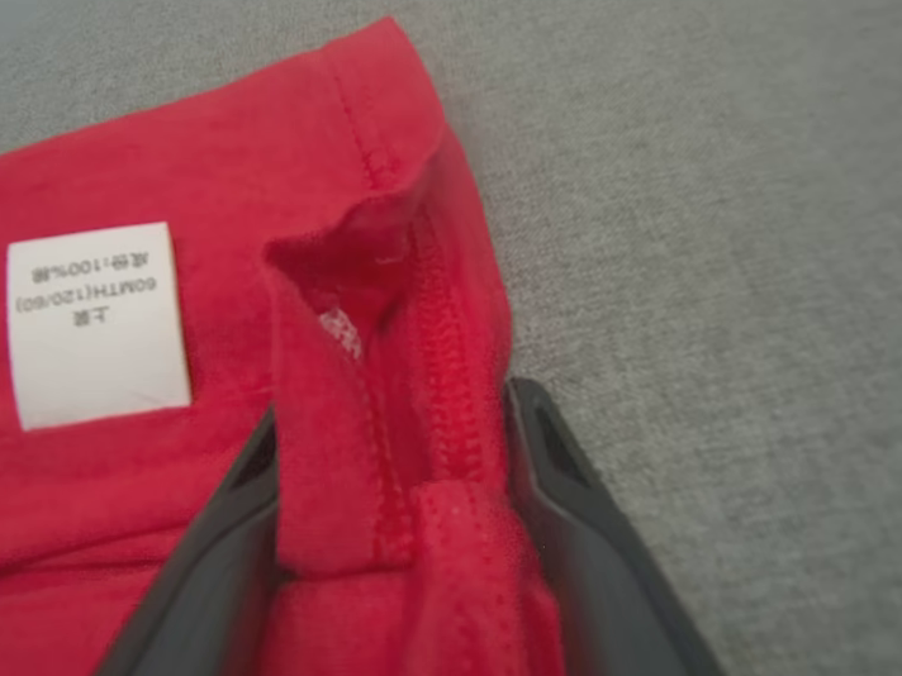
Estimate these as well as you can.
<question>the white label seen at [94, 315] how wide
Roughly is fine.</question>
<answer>3 centimeters.</answer>
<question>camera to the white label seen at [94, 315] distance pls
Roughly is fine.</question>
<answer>11 centimeters.</answer>
